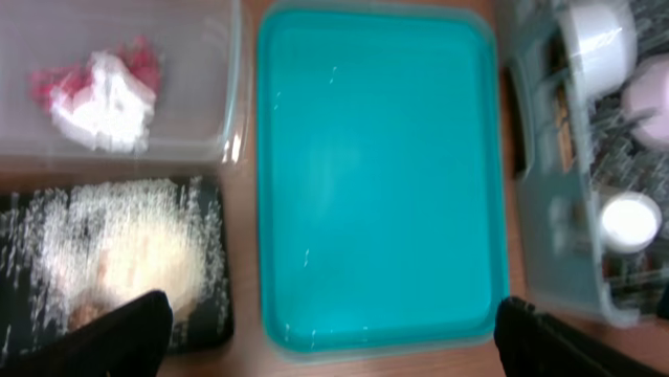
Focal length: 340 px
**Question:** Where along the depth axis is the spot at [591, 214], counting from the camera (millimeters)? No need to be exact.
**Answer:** Along the camera's viewing axis, the spot at [591, 214] is 358 mm out.

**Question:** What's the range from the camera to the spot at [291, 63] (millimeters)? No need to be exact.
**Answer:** The distance between the lens and the spot at [291, 63] is 413 mm.

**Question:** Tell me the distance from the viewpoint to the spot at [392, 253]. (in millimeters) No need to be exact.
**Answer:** From where the picture was taken, the spot at [392, 253] is about 414 mm away.

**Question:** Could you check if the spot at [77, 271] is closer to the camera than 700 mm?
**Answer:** Yep.

